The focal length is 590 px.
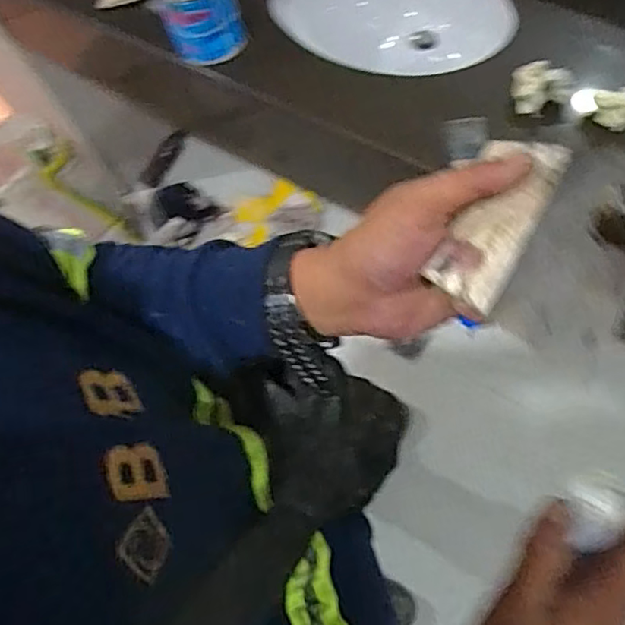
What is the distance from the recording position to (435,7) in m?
1.131

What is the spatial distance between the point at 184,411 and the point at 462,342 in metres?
1.291

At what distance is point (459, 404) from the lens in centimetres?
152.7

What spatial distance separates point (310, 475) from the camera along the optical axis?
1.255 ft

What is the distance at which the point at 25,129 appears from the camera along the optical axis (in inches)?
58.57

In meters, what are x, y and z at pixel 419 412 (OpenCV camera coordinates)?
(0.289, 0.250, 1.544)

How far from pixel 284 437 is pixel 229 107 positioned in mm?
1464

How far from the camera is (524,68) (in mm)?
796

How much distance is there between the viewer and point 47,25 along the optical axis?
1263mm

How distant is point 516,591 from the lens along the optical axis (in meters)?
0.300

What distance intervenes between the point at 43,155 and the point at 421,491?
1177mm

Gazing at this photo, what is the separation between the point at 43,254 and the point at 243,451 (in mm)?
162

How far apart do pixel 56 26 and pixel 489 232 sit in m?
1.275

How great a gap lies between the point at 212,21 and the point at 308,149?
3.270 ft

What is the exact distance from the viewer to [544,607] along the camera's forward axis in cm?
29.3

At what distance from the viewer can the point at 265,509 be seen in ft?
1.177

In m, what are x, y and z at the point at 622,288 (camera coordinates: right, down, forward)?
(0.135, -0.011, 0.240)

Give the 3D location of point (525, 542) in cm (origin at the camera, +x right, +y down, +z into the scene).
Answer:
(11.2, 11.7, 30.8)
